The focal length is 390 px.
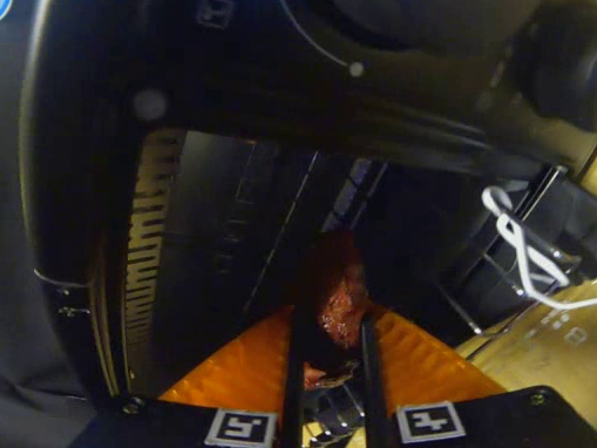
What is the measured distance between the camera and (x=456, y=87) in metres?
0.068

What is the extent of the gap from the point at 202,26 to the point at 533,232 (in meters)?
0.114

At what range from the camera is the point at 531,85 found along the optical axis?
74 millimetres

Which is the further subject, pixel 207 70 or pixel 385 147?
pixel 385 147

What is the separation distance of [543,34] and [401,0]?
53mm

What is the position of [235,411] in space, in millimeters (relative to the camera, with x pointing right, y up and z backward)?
(-14, -48, -74)

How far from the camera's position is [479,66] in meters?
0.065

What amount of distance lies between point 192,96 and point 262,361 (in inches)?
3.32

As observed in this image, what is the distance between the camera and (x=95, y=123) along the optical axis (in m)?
0.050

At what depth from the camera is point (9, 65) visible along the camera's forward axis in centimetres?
27.3

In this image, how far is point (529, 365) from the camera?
143 mm

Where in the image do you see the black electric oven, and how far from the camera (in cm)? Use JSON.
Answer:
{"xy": [222, 75], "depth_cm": 5.1}

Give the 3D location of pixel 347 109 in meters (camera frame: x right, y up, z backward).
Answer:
(0.009, 0.023, -0.064)

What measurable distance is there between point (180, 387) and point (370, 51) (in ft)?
0.325

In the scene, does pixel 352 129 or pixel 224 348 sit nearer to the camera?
pixel 352 129

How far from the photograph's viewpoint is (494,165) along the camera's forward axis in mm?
99

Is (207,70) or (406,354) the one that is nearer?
(207,70)

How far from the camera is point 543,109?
0.077 m
